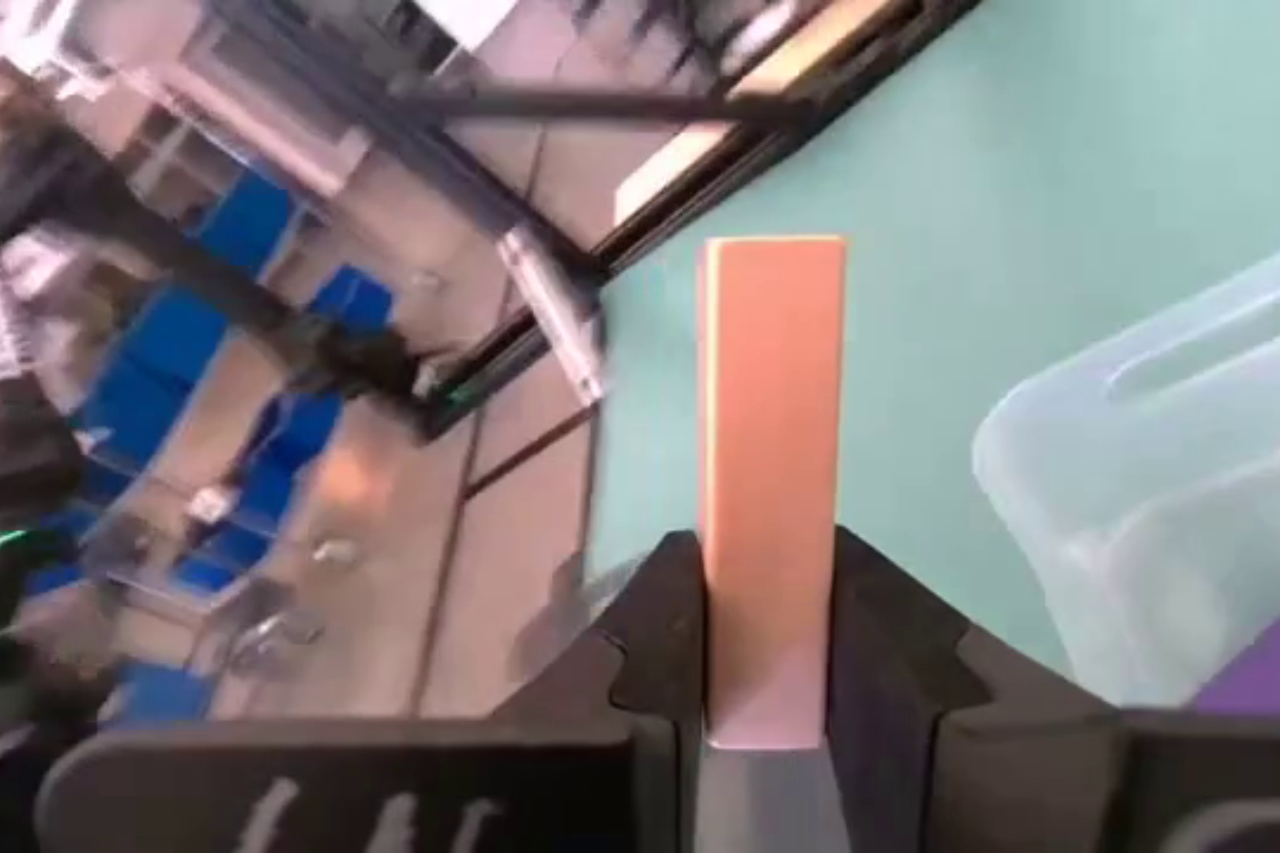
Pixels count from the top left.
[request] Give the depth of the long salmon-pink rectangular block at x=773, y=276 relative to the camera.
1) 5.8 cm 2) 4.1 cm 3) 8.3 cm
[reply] 3) 8.3 cm
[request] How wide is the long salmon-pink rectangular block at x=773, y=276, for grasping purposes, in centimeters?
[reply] 1.5 cm
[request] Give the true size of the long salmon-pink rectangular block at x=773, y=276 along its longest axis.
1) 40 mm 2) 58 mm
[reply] 2) 58 mm
